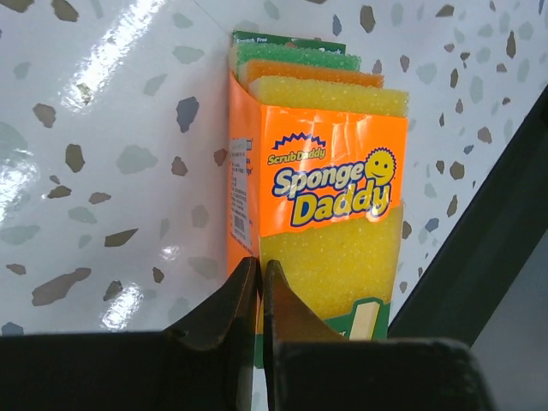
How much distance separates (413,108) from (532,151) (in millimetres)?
152

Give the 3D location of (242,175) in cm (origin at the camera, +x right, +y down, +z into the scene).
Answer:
(-1.7, -1.5, 15.2)

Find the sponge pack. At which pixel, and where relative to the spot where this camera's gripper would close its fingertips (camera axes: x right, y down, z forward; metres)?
(330, 214), offset (0.030, -0.022, -0.005)

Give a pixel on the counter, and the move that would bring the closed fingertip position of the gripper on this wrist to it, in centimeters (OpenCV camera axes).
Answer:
(95, 95), offset (-8.3, -8.0, 1.5)

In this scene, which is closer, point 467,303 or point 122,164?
point 122,164

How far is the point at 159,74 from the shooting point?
0.173 m

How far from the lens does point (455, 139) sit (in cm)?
27.0

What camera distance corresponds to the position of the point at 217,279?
0.696 feet

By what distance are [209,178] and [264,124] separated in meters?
0.078

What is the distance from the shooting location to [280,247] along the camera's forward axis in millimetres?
139

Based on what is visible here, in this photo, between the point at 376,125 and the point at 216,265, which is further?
the point at 216,265

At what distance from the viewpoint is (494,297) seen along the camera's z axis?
1.090 ft

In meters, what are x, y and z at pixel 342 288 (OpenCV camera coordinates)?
(0.029, 0.037, 0.153)

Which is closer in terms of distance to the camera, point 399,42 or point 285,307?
point 285,307

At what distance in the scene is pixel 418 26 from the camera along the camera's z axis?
23.2 cm

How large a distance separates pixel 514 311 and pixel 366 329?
28.7 centimetres

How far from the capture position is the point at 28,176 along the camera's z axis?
16.0 cm

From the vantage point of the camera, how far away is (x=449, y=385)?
30mm

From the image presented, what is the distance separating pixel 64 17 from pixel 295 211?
0.456ft
